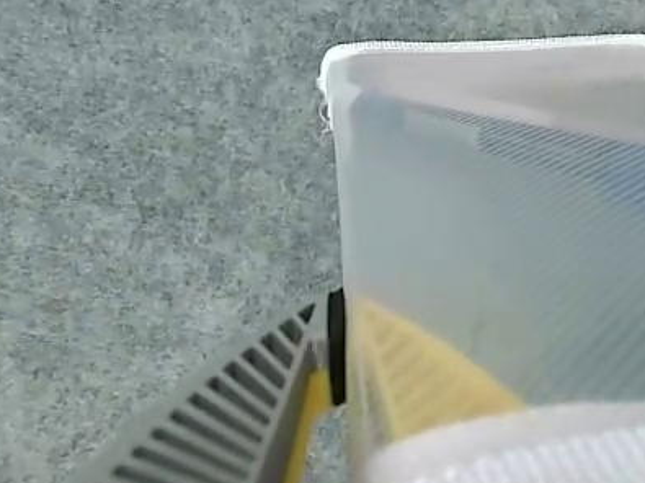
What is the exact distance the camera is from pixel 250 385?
8.8cm

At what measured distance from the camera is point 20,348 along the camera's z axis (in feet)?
0.817

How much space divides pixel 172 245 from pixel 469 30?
0.394ft

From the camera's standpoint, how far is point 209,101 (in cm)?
24.3

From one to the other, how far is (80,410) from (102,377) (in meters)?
0.012

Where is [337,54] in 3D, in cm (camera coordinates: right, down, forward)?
(0.5, -6.1, 23.8)

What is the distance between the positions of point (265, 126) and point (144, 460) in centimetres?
17.9

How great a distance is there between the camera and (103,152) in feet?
0.799

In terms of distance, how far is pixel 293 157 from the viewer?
243 millimetres

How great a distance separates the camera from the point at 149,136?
24.3 centimetres

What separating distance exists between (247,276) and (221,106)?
5.6 centimetres

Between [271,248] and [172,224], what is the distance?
33 mm

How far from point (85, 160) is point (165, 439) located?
183 millimetres

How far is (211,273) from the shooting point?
245 millimetres

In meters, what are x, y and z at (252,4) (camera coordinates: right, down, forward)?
(-0.023, -0.077, 0.240)

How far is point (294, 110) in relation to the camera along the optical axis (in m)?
0.242

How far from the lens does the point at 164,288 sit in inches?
9.66

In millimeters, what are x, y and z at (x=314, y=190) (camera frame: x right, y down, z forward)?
(-3, -17, 243)
